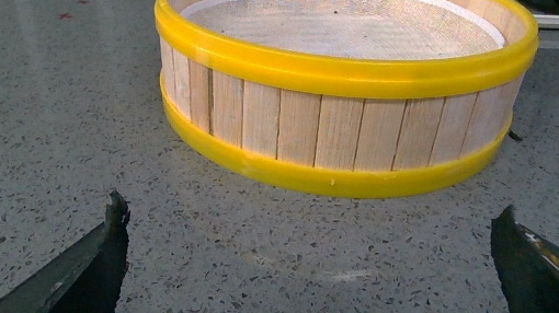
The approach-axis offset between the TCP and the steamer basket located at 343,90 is 8.3cm.
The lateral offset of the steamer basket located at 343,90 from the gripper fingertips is 2.2cm to the right.
